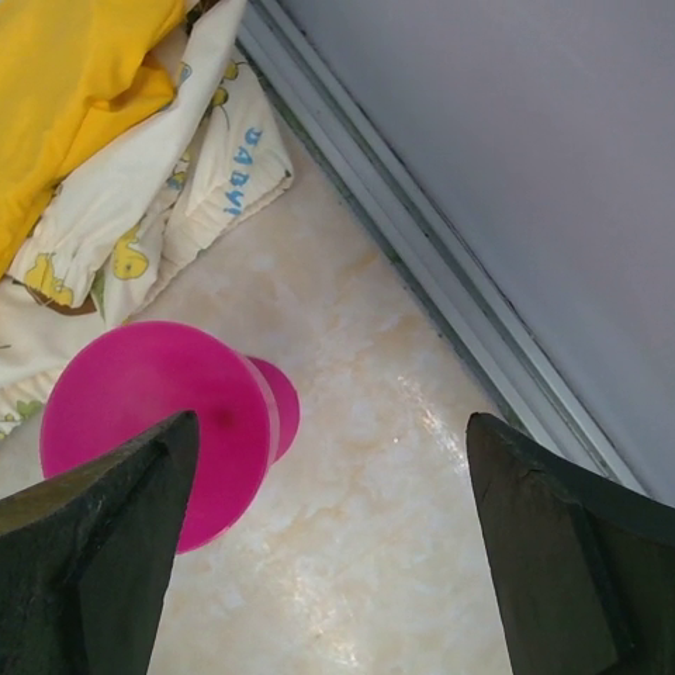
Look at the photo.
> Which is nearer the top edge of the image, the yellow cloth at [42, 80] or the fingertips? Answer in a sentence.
The yellow cloth at [42, 80] is nearer the top of the image than the fingertips.
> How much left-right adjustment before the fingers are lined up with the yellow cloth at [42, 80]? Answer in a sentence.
With respect to the gripper tips, the lateral displacement of the yellow cloth at [42, 80] is 16.8 cm to the left.
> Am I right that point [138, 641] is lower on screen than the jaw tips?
Yep.
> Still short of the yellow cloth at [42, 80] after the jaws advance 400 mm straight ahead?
nope
